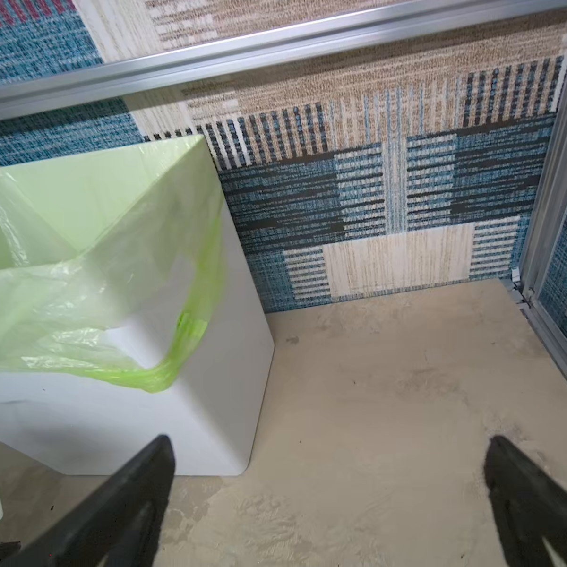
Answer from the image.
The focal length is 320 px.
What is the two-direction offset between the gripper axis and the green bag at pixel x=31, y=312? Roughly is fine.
Left 19 centimetres, down 2 centimetres
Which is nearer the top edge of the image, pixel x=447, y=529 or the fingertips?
The fingertips
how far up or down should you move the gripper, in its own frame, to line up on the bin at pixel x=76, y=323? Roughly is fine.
Down 3 centimetres
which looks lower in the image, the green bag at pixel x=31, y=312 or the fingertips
The fingertips
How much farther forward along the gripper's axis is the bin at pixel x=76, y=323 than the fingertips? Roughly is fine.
11 centimetres
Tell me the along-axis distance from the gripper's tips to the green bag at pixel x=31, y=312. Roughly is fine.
11 centimetres
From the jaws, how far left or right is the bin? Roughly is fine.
Left 16 centimetres
